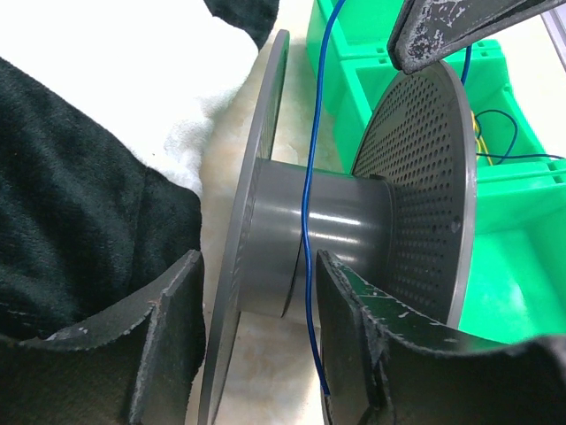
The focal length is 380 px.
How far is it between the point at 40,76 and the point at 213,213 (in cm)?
18.2

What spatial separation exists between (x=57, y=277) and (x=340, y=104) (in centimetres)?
26.4

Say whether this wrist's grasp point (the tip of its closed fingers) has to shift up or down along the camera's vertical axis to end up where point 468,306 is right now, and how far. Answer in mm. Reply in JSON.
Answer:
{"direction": "down", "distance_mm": 54}

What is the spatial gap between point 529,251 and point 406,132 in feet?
0.755

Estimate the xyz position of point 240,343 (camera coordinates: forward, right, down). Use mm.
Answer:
(274, -31, 95)

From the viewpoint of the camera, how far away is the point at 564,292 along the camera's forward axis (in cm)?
31.2

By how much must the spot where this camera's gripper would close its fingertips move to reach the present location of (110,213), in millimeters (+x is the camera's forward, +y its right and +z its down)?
(15, -67, -19)

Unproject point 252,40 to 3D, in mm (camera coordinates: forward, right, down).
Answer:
(284, -23, -129)

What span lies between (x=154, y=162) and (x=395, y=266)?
5.16 inches

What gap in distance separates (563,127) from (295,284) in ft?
1.270

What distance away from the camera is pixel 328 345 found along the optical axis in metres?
0.120

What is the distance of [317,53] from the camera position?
0.380 m

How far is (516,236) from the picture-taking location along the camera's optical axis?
1.107 ft

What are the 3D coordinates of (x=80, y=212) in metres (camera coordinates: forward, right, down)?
(0.150, -0.083, 0.000)

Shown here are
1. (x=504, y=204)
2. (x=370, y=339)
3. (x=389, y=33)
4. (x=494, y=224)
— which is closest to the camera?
(x=370, y=339)

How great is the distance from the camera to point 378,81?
31.9cm

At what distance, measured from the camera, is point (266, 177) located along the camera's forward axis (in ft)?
0.589

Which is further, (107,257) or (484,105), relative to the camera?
(484,105)

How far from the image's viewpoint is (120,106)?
0.185 metres

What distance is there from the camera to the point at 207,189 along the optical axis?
1.075 feet

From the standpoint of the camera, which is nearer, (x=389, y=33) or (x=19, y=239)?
(x=19, y=239)

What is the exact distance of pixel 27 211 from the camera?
135 millimetres

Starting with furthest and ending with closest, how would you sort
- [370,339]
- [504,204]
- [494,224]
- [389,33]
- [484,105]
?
[389,33] > [484,105] > [494,224] > [504,204] > [370,339]

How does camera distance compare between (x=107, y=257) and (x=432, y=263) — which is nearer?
(x=432, y=263)

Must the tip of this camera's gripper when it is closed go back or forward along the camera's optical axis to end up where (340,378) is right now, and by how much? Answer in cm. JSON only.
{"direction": "back", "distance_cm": 4.5}

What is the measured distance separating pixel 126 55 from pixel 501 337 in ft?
1.054

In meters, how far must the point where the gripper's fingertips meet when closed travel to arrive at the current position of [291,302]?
0.034
